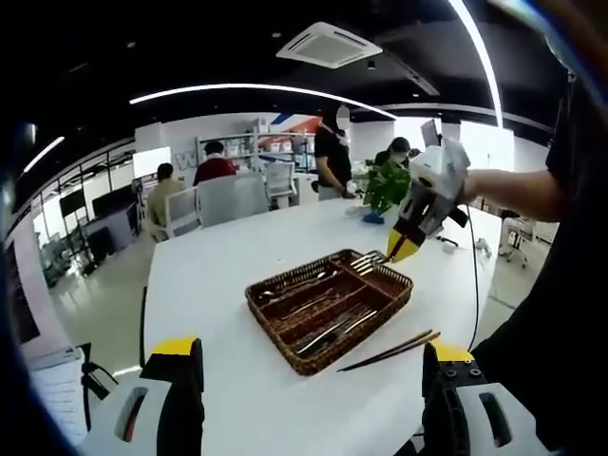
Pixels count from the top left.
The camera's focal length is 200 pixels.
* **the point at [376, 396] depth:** 25 cm.
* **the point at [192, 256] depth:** 67 cm.
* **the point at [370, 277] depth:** 55 cm.
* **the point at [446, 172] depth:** 19 cm.
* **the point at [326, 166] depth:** 150 cm.
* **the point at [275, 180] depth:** 293 cm.
